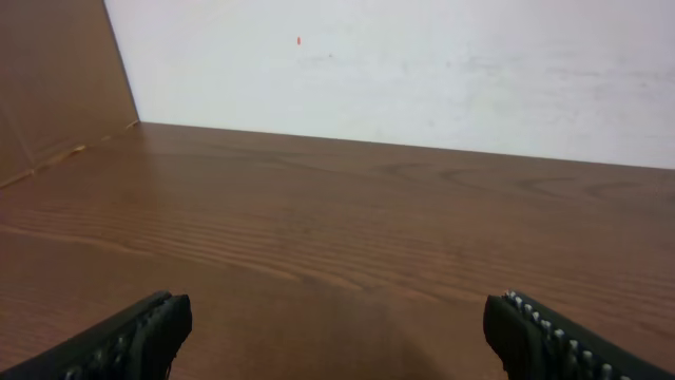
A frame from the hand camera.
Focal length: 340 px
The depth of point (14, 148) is 49cm.
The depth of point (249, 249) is 37cm.
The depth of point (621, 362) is 6cm.
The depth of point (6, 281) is 33cm.
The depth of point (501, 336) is 10cm.
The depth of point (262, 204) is 45cm.
